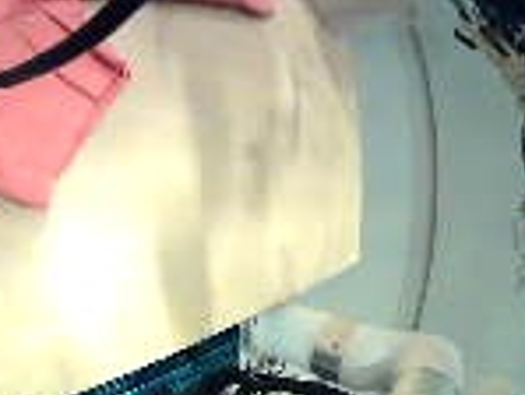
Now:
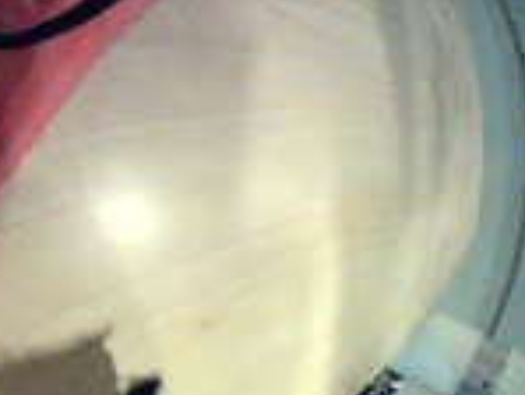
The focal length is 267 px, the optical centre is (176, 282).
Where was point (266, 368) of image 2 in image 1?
[105, 255]
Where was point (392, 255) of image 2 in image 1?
[201, 226]
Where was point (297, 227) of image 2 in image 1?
[117, 189]
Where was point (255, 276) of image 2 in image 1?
[96, 204]
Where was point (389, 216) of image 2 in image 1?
[190, 201]
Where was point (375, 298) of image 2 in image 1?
[189, 248]
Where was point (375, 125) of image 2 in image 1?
[172, 154]
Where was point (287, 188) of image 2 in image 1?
[111, 174]
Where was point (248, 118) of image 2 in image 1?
[95, 148]
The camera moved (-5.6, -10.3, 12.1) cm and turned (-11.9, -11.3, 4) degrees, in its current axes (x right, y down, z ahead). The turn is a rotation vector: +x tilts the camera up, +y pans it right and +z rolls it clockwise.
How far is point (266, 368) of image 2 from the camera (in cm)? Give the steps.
In image 1: (105, 255)
Lens distortion: small
With the camera's turn undone = (105, 255) rotated by (11.9, 11.3, -4) degrees = (154, 202)
Parallax in y = 202 - 368 = -166 px
Pixels from centre = 202 - 282 = -80 px
Depth = (focal length * move down - pixels from centre * move ahead) / parallax = (267 * (-10.3) - (-80) * 12.1) / (-166) = (-2750.1 - (-968)) / (-166) = -1782.1 / (-166) = 10.7 cm
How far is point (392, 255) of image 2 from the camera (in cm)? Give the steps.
In image 1: (201, 226)
Lens distortion: too large to triangulate
Depth ~ 13.1 cm
